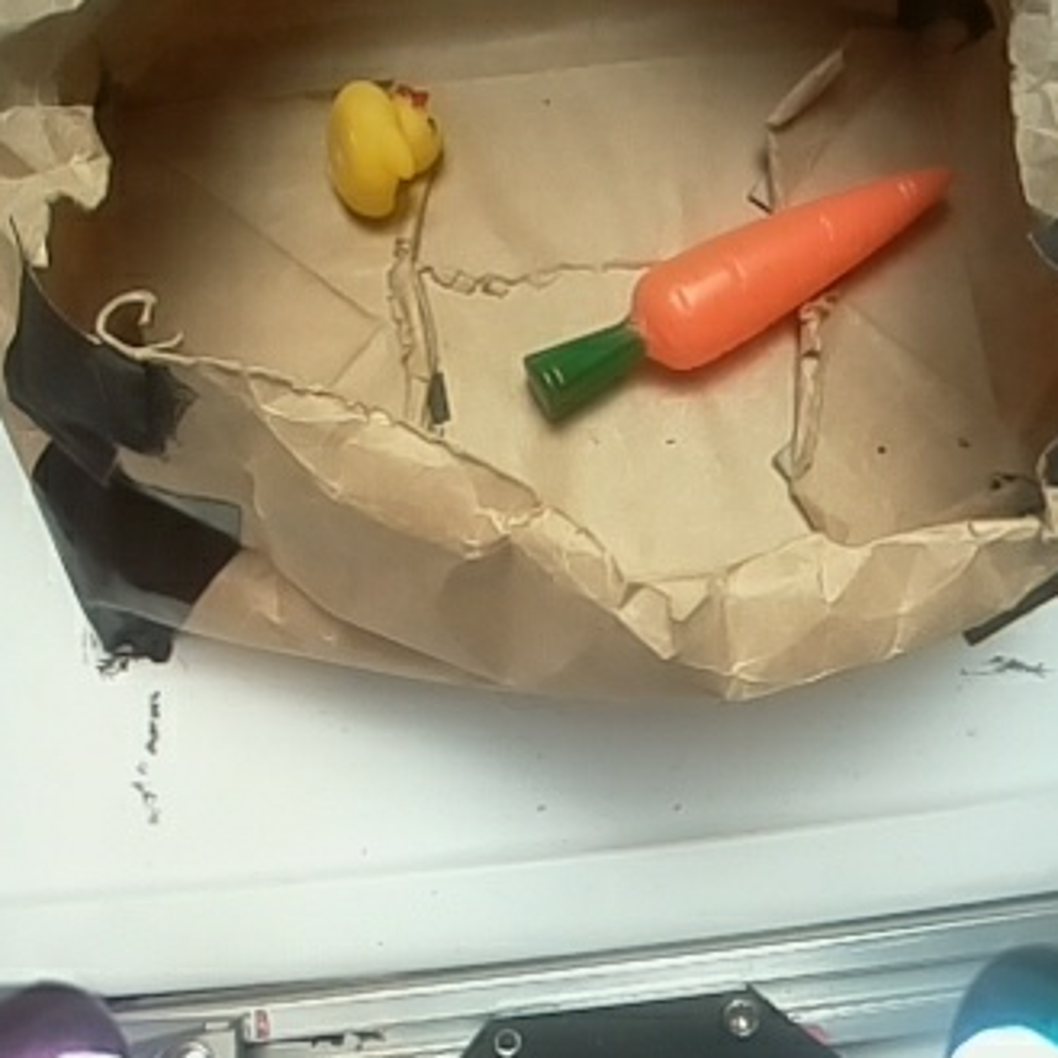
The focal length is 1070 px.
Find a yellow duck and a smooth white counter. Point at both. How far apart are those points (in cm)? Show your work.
Yellow duck: pixel (384, 146), depth ≈ 27.5 cm
Smooth white counter: pixel (500, 802), depth ≈ 28.3 cm
Gap in the image plane ≈ 17.5 cm
Depth gap = 28.3 − 27.5 = 0.8 cm
Distance = √(gap in the image plane² + depth gap²) = √(17.5² + 0.8²) = 17.5 cm
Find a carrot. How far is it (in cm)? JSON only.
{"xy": [773, 278], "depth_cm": 27.5}
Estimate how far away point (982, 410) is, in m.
0.29
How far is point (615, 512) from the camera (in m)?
0.29
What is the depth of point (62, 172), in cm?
19.9
